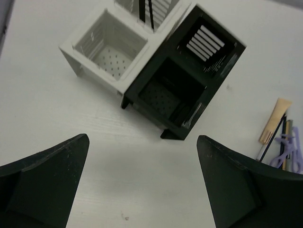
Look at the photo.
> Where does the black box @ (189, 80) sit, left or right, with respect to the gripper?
right
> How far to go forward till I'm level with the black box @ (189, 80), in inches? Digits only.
5.8
